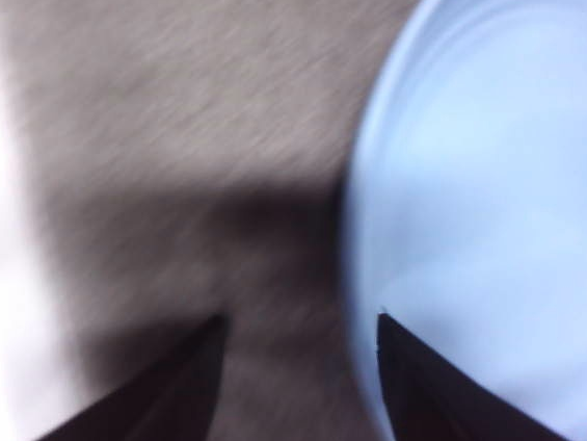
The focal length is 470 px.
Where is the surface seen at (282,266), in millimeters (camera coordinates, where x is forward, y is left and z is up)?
(129, 3, -13)

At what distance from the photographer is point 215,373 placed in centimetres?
11.1

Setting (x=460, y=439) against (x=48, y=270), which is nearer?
(x=460, y=439)

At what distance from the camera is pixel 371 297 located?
138 millimetres

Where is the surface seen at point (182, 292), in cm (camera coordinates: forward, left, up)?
(11.8, 2.8, -1.8)

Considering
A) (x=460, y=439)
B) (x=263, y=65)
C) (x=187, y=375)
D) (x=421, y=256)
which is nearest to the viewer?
(x=460, y=439)

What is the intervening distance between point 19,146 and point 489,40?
0.14 metres

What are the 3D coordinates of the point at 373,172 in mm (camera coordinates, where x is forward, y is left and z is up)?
(136, -23, 14)

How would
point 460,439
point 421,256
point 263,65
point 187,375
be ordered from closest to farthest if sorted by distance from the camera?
point 460,439, point 187,375, point 263,65, point 421,256

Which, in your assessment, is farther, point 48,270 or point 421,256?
point 421,256

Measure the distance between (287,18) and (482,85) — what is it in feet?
0.22

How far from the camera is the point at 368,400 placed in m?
0.14

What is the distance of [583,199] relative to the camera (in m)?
0.17

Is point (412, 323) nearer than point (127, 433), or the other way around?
point (127, 433)

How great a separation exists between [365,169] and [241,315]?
0.177ft

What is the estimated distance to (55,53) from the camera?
0.335 feet

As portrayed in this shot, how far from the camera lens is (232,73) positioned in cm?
11.8

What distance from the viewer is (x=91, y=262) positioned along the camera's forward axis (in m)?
0.11

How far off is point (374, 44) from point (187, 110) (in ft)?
0.19

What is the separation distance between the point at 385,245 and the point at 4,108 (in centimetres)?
10.1

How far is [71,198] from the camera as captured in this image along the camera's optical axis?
106mm

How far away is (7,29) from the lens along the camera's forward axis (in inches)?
3.90
